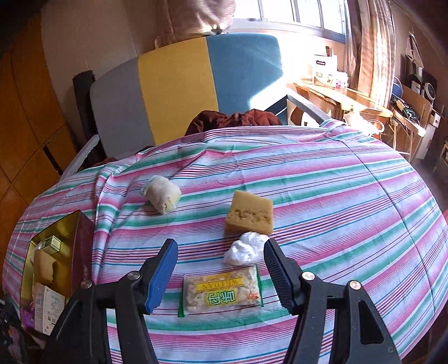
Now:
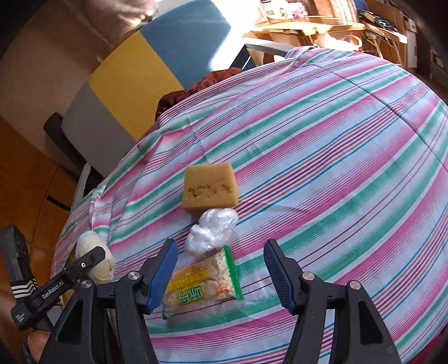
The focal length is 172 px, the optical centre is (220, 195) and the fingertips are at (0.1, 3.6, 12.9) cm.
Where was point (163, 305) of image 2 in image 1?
[183, 304]
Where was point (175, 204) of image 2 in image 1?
[209, 216]
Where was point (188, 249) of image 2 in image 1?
[231, 258]
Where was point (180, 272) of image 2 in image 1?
[213, 276]
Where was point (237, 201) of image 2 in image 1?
[271, 232]
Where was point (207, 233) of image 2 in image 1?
[250, 249]
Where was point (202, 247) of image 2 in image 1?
[244, 259]
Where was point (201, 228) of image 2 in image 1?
[244, 244]
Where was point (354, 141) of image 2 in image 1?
[358, 214]
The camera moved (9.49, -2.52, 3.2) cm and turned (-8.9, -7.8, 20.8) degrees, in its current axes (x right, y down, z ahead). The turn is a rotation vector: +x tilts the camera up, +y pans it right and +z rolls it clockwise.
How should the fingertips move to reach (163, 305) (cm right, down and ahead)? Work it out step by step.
In image 1: (183, 304)
Lens distortion: too large to triangulate
Depth ≈ 16.8 cm
Right of the camera ≈ -6.8 cm
Down from the camera ≈ 13.2 cm
Offset = (right, down, depth) − fingertips = (-6.8, 13.2, 16.8) − (0.1, 3.6, 12.9) = (-6.9, 9.6, 3.9) cm
Between the fingers? no
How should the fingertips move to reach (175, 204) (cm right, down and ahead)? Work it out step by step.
In image 1: (209, 216)
Lens distortion: small
Without the rotation = (209, 216) rotated by (8.9, 7.8, -20.8) degrees = (235, 188)
Disparity in x = 235 − 175 = 60 px
Pixels from centre = 235 − 220 = 15 px
Depth = (focal length × move right − pixels from centre × move ahead) ÷ disparity = (172 × 9.49 − 15 × 3.2) ÷ 60 = (1632.28 − 48) ÷ 60 = 1584.28 ÷ 60 = 26.4 cm
Right of the camera = (x − centre x) × depth ÷ focal length = (175 − 220) × 26.4 ÷ 172 = -6.9 cm
Down from the camera = (y − centre y) × depth ÷ focal length = (204 − 195) × 26.4 ÷ 172 = 1.4 cm
Offset = (right, down, depth) − fingertips = (-6.9, 1.4, 26.4) − (0.1, 3.6, 12.9) = (-7.0, -2.2, 13.5) cm
Between the fingers? no
